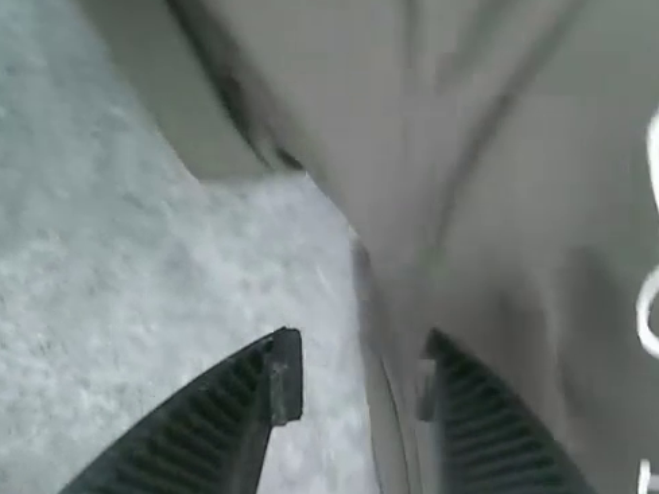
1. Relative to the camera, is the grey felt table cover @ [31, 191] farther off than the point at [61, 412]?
No
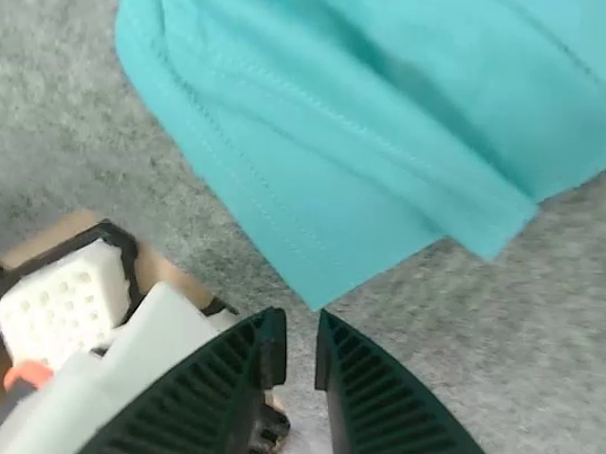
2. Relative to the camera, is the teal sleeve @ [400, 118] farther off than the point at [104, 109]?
No
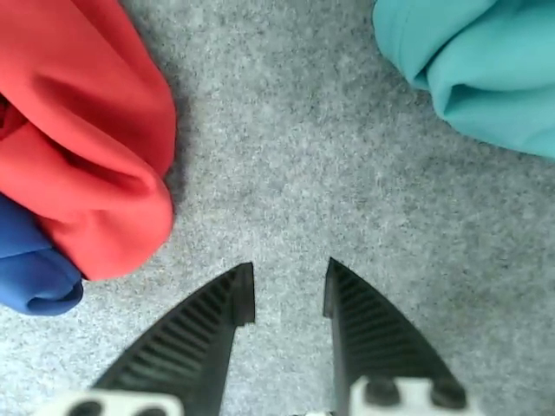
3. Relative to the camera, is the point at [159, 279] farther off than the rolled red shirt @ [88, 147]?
Yes
